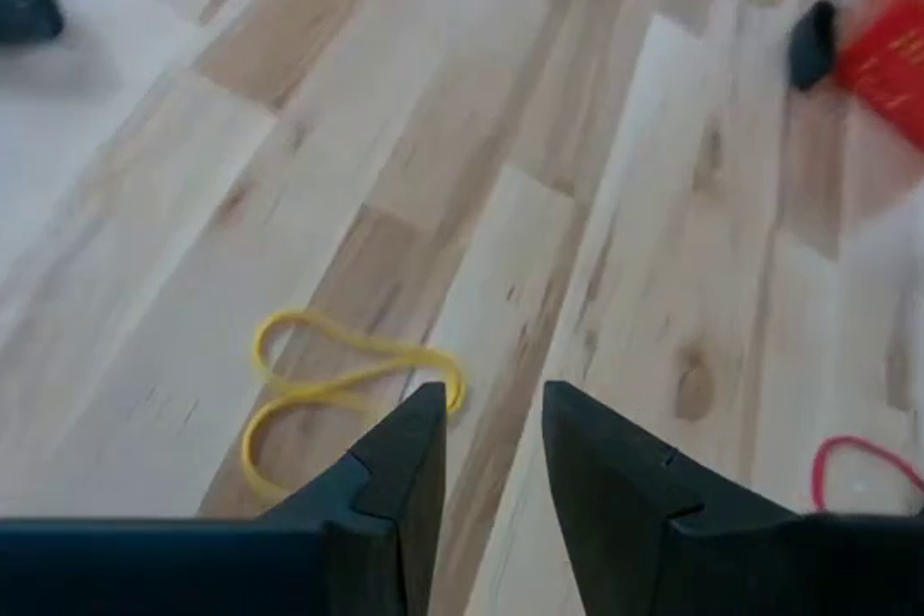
Please find the distance between the red basket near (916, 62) and the gripper's fingertips. (Unit: m)
0.345 m
